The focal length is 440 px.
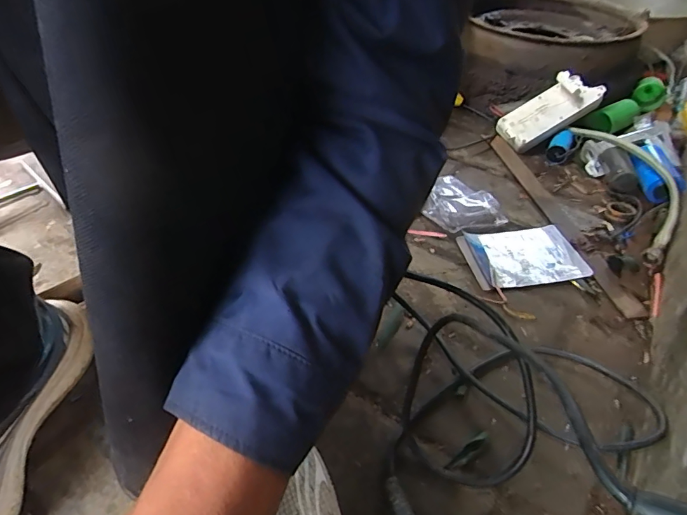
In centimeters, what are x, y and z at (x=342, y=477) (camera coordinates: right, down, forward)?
(-0.1, 19.5, 38.9)

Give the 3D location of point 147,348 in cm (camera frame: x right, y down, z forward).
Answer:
(-7.7, 3.6, 17.4)

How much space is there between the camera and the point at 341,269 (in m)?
0.183

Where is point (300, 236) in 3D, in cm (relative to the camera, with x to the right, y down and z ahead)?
(-1.8, -0.9, 18.5)

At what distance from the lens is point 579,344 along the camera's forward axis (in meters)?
0.519

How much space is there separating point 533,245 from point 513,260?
4.4cm

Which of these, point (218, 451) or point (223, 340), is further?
point (223, 340)

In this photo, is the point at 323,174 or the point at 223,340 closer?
the point at 223,340

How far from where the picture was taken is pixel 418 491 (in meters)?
0.383

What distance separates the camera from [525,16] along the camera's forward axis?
1187 mm

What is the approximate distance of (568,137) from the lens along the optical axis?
82.2cm

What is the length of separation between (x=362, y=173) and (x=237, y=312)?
8.1 centimetres

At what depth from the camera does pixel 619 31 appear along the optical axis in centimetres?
103.4

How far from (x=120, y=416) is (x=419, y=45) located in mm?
209

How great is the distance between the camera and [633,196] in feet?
2.262

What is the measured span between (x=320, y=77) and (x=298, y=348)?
11.2 cm

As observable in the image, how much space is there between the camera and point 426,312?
0.526 metres

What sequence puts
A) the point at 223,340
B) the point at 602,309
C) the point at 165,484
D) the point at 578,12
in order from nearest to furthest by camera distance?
the point at 165,484 < the point at 223,340 < the point at 602,309 < the point at 578,12

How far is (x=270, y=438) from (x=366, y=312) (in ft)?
0.206

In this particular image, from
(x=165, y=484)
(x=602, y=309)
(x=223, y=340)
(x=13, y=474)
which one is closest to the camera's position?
(x=165, y=484)

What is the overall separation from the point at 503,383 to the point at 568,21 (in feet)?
3.589

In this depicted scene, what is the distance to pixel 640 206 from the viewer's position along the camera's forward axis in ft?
2.199
